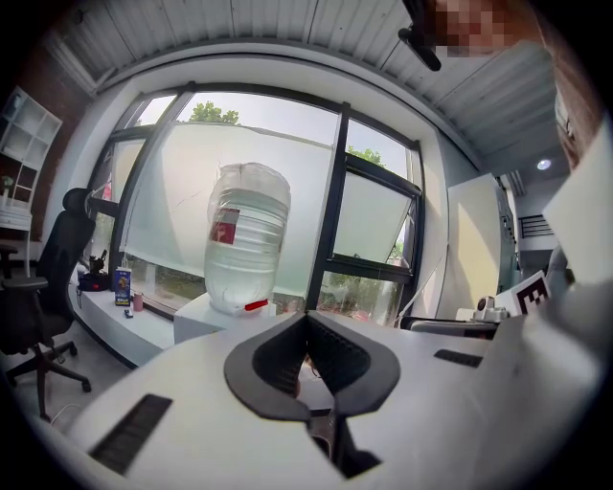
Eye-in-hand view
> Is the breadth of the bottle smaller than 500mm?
yes
